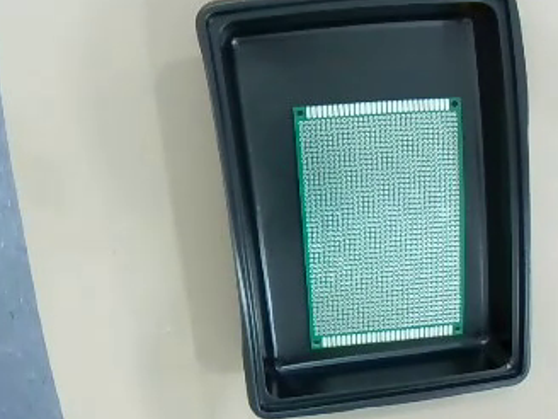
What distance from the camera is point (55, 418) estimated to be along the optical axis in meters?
1.246

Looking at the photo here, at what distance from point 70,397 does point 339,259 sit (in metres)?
0.162

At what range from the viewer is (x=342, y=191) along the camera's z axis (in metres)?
0.290

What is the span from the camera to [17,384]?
1.229 metres

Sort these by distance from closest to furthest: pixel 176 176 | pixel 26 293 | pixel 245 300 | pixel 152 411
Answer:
pixel 245 300 < pixel 176 176 < pixel 152 411 < pixel 26 293

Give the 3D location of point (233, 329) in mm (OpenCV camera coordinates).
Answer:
(-23, 60, 303)

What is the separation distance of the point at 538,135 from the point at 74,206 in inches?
9.18

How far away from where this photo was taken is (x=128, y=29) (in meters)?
0.275

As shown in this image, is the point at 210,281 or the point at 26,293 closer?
the point at 210,281

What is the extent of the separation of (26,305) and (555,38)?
116.6 cm

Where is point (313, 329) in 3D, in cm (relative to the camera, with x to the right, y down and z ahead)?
(1.8, 6.0, 30.2)

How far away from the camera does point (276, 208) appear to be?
290 mm

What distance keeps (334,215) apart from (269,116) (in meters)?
0.056

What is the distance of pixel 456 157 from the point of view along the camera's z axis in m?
0.288

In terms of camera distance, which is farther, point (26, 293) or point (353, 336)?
point (26, 293)

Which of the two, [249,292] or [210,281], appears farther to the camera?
[210,281]

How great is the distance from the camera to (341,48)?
276 mm

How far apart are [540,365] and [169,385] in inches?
8.05

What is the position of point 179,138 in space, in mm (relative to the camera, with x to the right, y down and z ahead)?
(-46, -34, 286)

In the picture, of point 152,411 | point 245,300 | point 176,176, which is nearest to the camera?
point 245,300

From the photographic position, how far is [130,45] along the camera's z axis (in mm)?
277

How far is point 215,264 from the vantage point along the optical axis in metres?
0.298

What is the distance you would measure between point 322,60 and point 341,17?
0.024 metres
